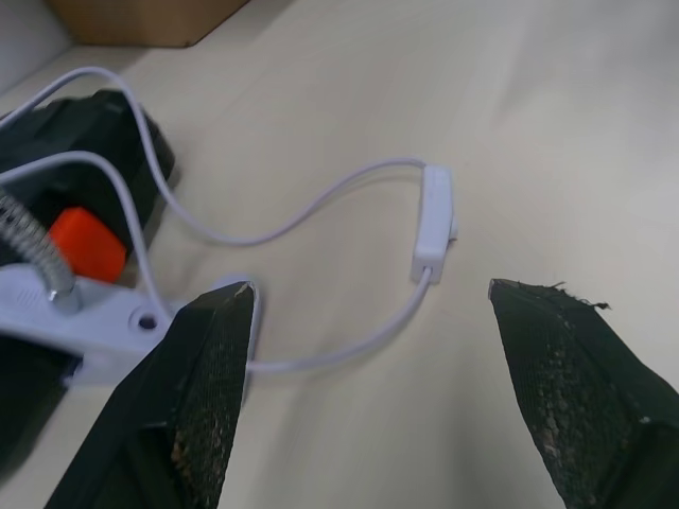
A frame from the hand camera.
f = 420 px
shallower of the spot at (303, 258) and the spot at (85, 348): the spot at (85, 348)
the spot at (519, 290)-to-spot at (293, 17) depth gap: 14.0 inches
camera depth of the spot at (372, 232): 8.8 inches
the spot at (503, 113) depth estimate: 9.9 inches
the spot at (32, 437) z-depth: 8.1 inches
the spot at (85, 348) distance from the spot at (372, 232): 5.7 inches
